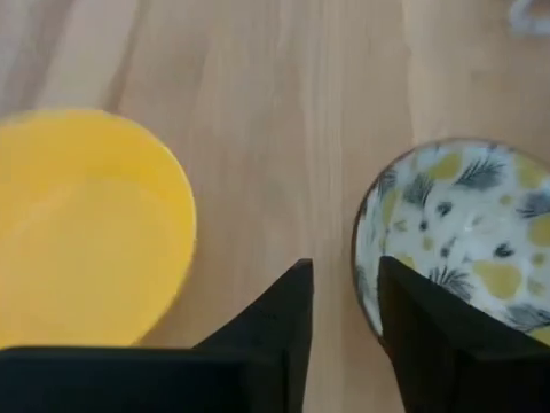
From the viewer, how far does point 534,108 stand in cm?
24.4

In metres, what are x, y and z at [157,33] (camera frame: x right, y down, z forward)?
(-0.078, -0.116, 0.256)

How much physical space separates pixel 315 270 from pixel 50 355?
0.170 metres

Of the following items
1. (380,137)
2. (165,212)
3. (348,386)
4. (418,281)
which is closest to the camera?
(418,281)

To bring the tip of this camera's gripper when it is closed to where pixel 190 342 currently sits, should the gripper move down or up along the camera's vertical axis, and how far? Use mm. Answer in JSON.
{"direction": "down", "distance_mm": 47}

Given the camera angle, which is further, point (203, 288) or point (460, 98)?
point (460, 98)

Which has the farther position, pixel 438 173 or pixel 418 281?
pixel 438 173

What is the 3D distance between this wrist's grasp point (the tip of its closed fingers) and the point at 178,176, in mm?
97

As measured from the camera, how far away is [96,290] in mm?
189

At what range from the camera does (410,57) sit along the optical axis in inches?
10.12

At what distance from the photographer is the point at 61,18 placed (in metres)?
0.258

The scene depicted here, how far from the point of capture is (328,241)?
0.206m

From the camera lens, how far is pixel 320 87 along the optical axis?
24.5 cm

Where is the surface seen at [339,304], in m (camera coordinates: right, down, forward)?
(0.034, 0.052, 0.193)

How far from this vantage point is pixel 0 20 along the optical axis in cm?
25.5

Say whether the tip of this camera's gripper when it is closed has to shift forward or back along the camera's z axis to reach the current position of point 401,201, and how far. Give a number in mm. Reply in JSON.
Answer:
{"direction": "forward", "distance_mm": 75}

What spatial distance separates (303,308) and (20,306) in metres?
0.168

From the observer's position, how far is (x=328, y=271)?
200mm

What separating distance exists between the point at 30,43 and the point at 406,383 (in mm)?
289

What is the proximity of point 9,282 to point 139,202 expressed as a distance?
2.71 inches

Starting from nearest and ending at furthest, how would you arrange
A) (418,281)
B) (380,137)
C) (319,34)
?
(418,281), (380,137), (319,34)

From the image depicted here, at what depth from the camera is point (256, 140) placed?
228mm

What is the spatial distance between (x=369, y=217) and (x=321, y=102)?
10.9 centimetres

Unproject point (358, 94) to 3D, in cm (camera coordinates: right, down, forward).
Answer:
(5.6, -7.4, 24.4)

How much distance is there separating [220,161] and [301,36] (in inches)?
4.45

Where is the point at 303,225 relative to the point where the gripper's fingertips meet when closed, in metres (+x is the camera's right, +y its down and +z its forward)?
(-0.004, -0.009, 0.101)

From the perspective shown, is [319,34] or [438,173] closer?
[438,173]
